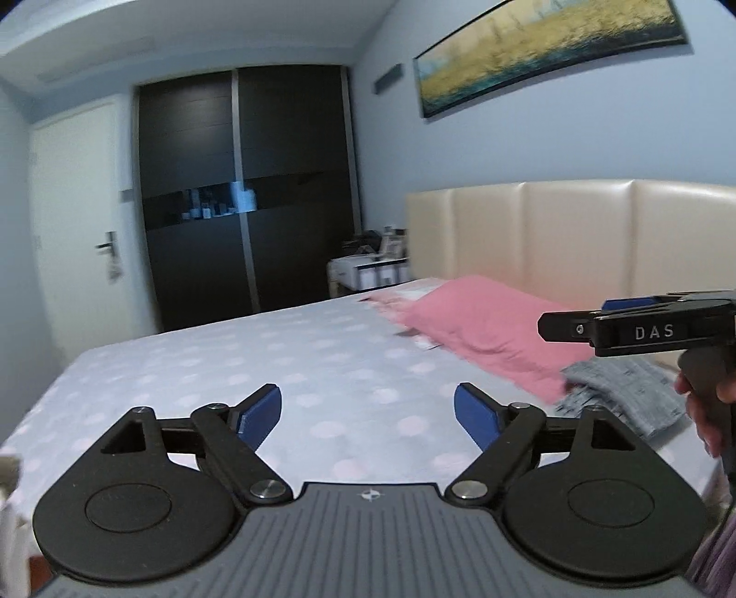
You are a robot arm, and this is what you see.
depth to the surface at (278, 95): 2.20 m
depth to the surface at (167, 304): 2.18 m
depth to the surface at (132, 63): 1.61 m
